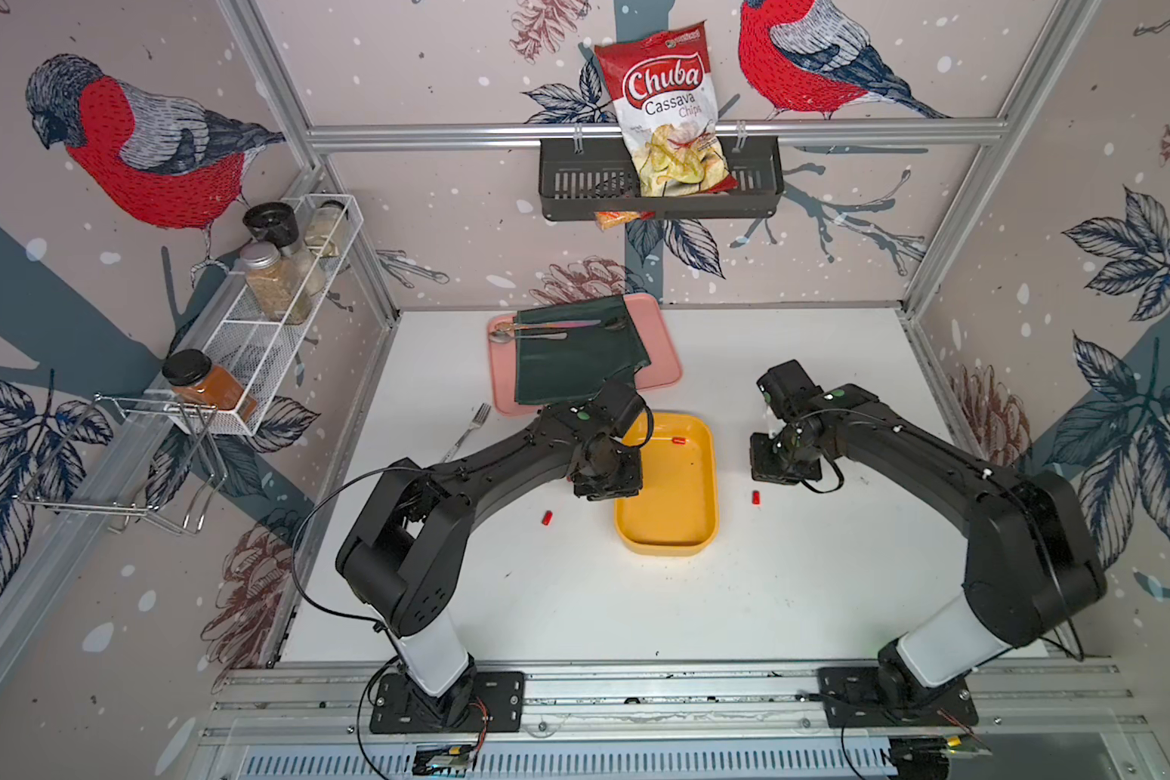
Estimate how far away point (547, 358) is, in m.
1.14
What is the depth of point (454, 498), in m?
0.48
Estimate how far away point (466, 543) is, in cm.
48.6
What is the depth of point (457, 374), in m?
1.11
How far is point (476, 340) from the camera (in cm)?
117.1
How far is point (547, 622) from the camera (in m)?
0.83
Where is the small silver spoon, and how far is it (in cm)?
(498, 336), 116.0 cm
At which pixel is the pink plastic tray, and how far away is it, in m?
(663, 368), 1.111 m
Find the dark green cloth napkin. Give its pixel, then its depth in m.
(543, 367), 1.122 m
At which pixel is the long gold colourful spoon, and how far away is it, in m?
(504, 324), 1.196 m
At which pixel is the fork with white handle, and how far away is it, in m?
(480, 418), 1.052 m
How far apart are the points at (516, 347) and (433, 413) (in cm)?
21.4
